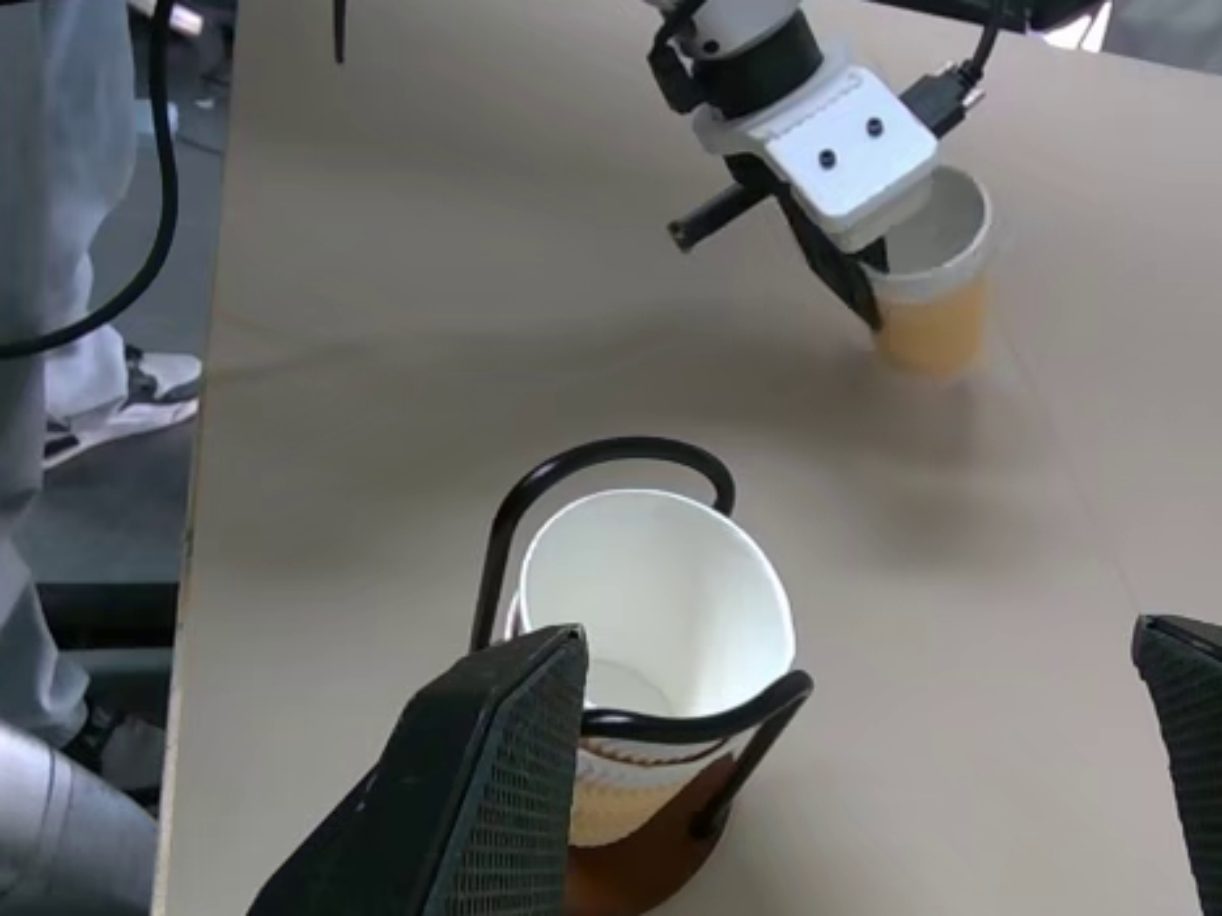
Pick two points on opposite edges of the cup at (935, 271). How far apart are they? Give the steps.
Actual size ~ 4.2 cm
Edges: (888, 266), (987, 277)
Apparent size = sqrt((987 - 888)**2 + (277 - 266)**2) = 100 px
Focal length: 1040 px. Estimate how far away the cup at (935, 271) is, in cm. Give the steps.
Depth = focal length * actual size / apparent size = 1040 * 4.2 / 100 = 43.7 cm
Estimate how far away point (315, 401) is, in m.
0.389
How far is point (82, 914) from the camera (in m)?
0.517
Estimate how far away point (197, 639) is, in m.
0.323
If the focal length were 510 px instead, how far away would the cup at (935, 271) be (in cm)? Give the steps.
Depth = focal length * actual size / apparent size = 510 * 4.2 / 100 = 21.4 cm
